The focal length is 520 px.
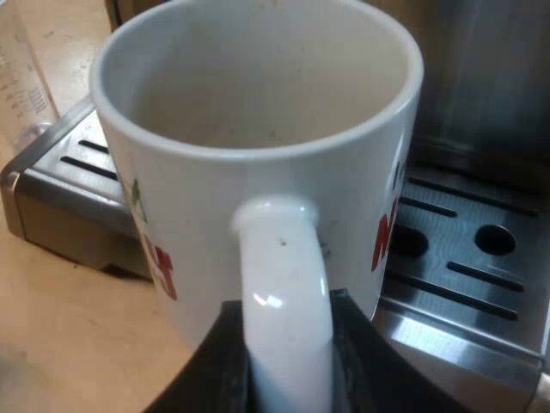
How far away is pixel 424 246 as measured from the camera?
255 mm

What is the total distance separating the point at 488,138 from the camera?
283 millimetres

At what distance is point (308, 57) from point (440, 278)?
0.407ft

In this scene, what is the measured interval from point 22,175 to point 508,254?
10.30 inches

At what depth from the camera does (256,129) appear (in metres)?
0.192

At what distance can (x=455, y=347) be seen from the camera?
0.220 metres

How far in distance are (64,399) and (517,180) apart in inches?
10.32

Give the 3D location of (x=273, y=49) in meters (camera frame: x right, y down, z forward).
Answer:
(-0.003, -0.054, 0.171)

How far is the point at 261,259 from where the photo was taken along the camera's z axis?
0.326 feet

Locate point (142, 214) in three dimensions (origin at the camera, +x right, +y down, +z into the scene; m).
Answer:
(-0.036, 0.000, 0.135)

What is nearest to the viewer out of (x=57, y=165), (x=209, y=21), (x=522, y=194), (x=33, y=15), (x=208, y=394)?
(x=208, y=394)

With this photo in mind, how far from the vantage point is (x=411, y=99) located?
12.7cm

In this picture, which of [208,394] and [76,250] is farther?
[76,250]

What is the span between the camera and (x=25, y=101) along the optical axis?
360 mm

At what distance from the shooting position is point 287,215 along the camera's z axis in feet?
0.361

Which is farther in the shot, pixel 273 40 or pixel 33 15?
pixel 33 15

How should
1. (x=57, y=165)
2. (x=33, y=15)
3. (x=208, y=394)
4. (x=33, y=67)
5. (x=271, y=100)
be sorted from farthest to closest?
1. (x=33, y=15)
2. (x=33, y=67)
3. (x=57, y=165)
4. (x=271, y=100)
5. (x=208, y=394)

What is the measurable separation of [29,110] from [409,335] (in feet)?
0.973

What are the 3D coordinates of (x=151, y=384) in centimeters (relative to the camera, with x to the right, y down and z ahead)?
(-6.8, 8.7, 27.4)

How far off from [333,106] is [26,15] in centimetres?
50.7

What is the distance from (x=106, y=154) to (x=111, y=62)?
7.09 inches

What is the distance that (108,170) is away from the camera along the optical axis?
0.301 metres

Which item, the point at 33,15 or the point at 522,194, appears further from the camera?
the point at 33,15
